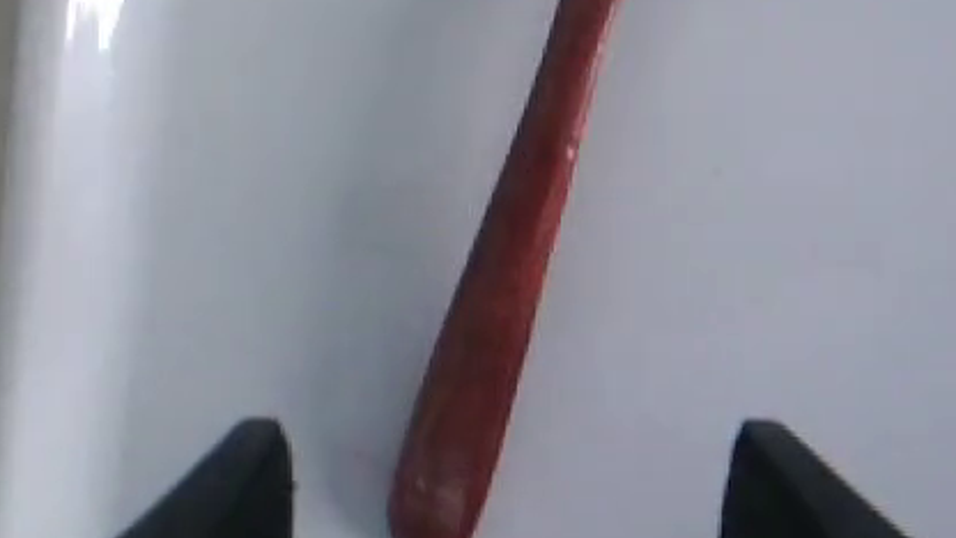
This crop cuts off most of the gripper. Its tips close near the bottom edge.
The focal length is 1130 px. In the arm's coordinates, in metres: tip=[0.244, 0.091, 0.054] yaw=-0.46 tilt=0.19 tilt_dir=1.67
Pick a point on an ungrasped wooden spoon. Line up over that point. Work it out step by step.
Ungrasped wooden spoon: at (548, 168)
Spot straight below the gripper: (553, 326)
Gap right in the picture ~ -0.001 m
Gap up in the picture ~ 0.027 m
Picture right, in the arm's axes = (cos(yaw), sin(yaw)) = (cos(-0.46), sin(-0.46)) = (0.896, -0.444)
Picture up, in the arm's axes = (-sin(yaw), cos(yaw)) = (0.444, 0.896)
Move = gap right * picture right + gap up * picture up = -0.001 * (0.896, -0.444) + 0.027 * (0.444, 0.896) = (0.011, 0.025) m
New position = tip + move = (0.244, 0.091) + (0.011, 0.025) = (0.255, 0.116) m
Distance to move = sqrt(0.011**2 + 0.025**2) = 0.027 m
Lined up already (within 0.02 m)? 0.027 >= 0.02, so no
